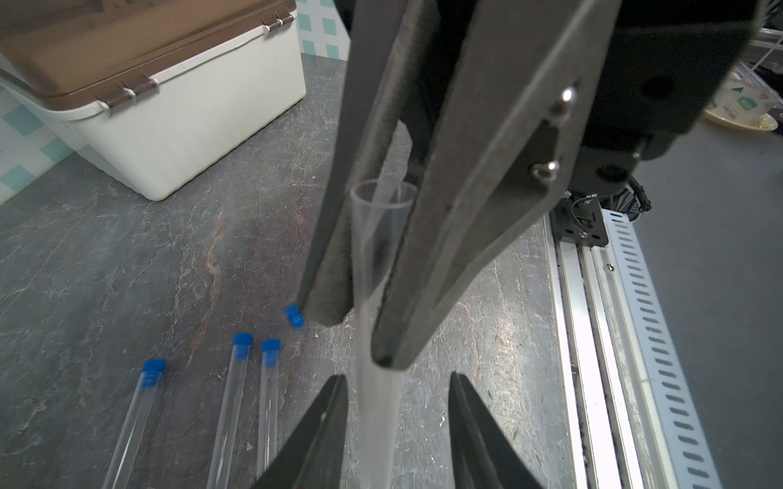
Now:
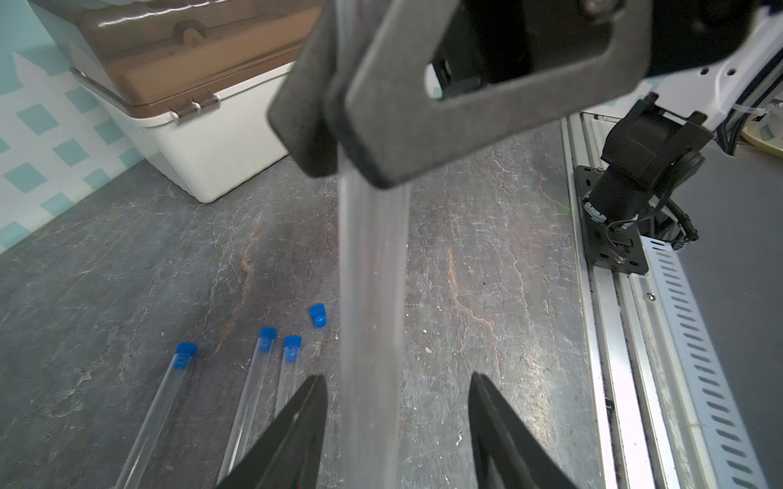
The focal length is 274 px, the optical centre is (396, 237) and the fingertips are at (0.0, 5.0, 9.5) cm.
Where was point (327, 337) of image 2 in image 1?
[306, 336]
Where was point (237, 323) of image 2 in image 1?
[209, 331]
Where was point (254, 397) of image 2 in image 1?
[235, 405]
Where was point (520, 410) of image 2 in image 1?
[497, 387]
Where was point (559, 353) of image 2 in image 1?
[530, 329]
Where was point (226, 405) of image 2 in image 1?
[206, 417]
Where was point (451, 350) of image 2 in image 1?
[431, 336]
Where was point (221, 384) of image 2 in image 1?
[198, 396]
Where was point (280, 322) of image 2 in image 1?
[256, 326]
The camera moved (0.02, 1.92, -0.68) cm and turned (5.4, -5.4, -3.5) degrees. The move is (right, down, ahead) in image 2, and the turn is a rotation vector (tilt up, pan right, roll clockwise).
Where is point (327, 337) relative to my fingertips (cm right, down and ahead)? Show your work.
Same point in image 1: (306, 336)
Lens distortion: small
Corrected for the turn = (306, 336) rotated by (-5.4, 5.4, 3.5) degrees = (324, 358)
Disparity in y = 358 − 337 = 21 px
Pixels from centre = 358 − 237 = 121 px
Depth = (focal length × move down − pixels from centre × move ahead) / disparity = (274 × 1.92 − 121 × (-0.68)) / 21 = (526.08 − (-82.28)) / 21 = 608.36 / 21 = 29.0 cm
Right of the camera ≈ -7.3 cm
Down from the camera ≈ 9.9 cm
Offset = (right, down, depth) − fingertips = (-7.3, 9.9, 29.0) − (0.0, 5.0, 9.5) = (-7.3, 4.9, 19.5) cm
If I closed now, would that point be between the fingertips? no
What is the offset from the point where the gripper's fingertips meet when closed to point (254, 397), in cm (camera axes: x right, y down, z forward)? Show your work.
Same point in image 1: (235, 405)
Lens distortion: small
Corrected for the turn = (235, 405) rotated by (-5.4, 5.4, 3.5) degrees = (249, 423)
Disparity in y = 423 − 397 = 26 px
Pixels from centre = 423 − 237 = 186 px
Depth = (focal length × move down − pixels from centre × move ahead) / disparity = (274 × 1.92 − 186 × (-0.68)) / 26 = (526.08 − (-126.48)) / 26 = 652.56 / 26 = 25.1 cm
Right of the camera ≈ -13.0 cm
Down from the camera ≈ 13.8 cm
Offset = (right, down, depth) − fingertips = (-13.0, 13.8, 25.1) − (0.0, 5.0, 9.5) = (-13.0, 8.8, 15.6) cm
If I closed now, would that point be between the fingertips? no
